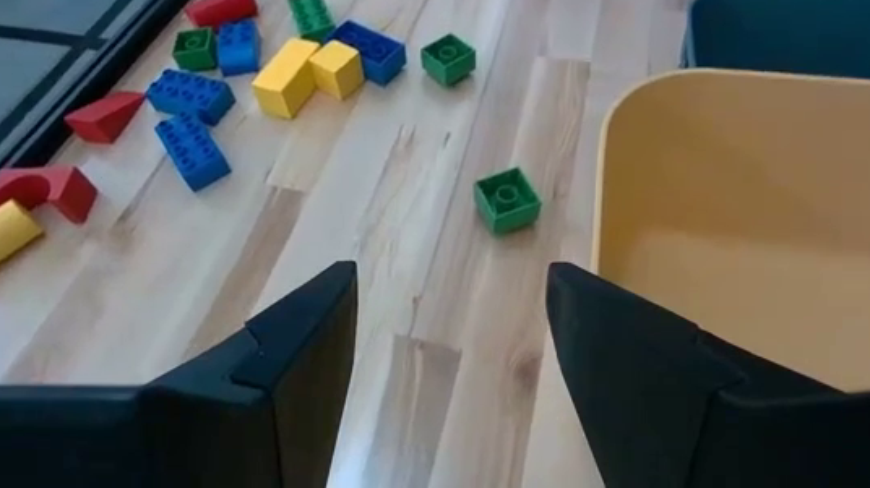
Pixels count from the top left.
Would a left-to-right scan of this photo reach the green block seen at x=503, y=193 before the red wedge-like block seen at x=99, y=120?
Answer: no
Knock the green block seen at x=503, y=193 into the blue block seen at x=197, y=156: which way does the blue block seen at x=197, y=156 go on camera, left or right?
Answer: left
